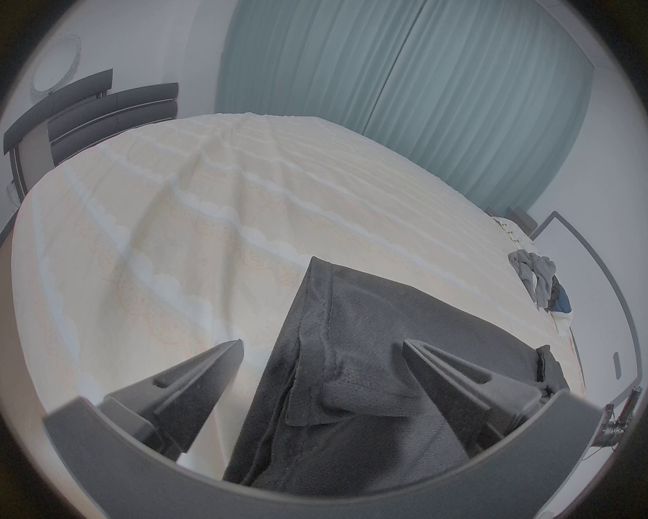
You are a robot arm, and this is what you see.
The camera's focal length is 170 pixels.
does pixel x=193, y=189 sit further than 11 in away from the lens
no
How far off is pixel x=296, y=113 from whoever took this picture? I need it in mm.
approx. 1221 mm
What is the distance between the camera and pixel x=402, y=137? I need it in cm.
approx. 112.3 cm
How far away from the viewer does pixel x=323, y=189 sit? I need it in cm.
approx. 22.6 cm
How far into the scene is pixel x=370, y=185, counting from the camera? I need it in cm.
approx. 30.0 cm
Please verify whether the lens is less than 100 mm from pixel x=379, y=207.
no
